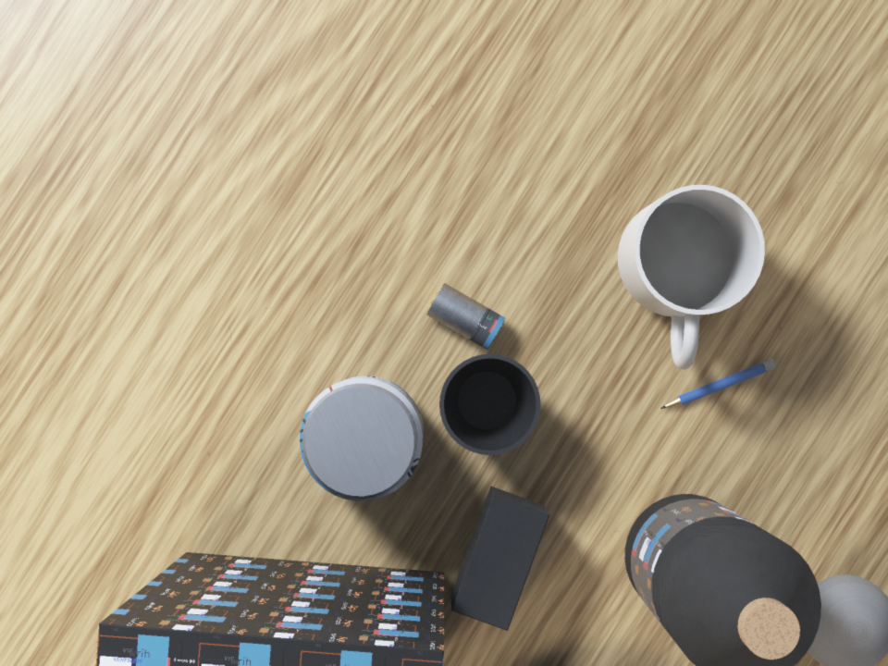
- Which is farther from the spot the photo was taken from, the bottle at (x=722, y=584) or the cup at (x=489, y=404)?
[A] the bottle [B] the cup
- [B]
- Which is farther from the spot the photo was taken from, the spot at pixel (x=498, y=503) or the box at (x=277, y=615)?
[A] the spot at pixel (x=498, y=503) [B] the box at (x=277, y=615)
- [A]
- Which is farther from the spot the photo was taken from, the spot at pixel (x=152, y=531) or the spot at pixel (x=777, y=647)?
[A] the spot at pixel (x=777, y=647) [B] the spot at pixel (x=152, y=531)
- [B]
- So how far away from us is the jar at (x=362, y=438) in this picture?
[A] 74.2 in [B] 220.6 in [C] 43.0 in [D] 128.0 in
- [C]
